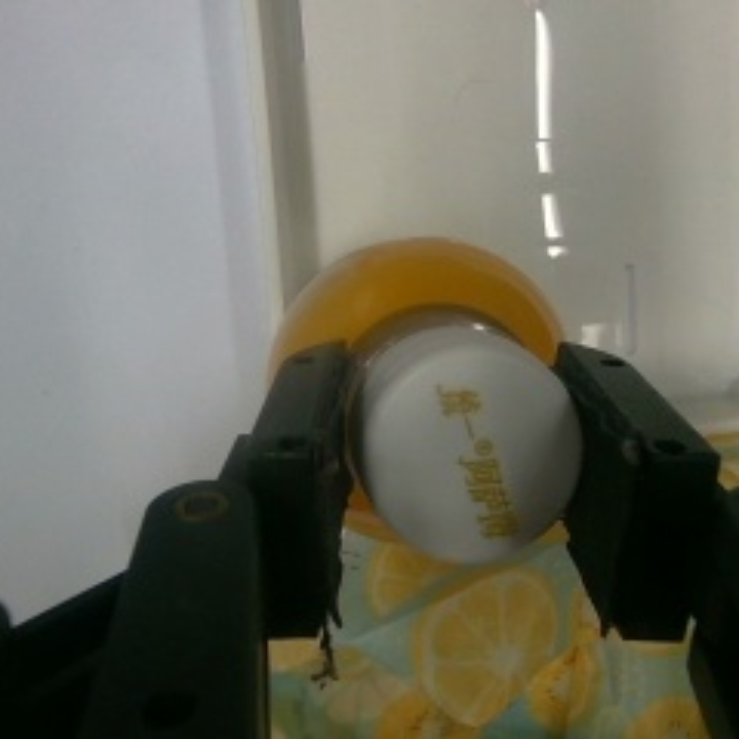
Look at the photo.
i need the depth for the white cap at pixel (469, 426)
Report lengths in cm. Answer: roughly 8.9 centimeters
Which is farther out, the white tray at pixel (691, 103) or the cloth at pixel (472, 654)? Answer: the white tray
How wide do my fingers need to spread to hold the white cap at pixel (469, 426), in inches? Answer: roughly 1.2 inches
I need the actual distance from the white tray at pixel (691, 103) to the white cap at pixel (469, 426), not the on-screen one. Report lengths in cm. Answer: roughly 22.2 centimeters
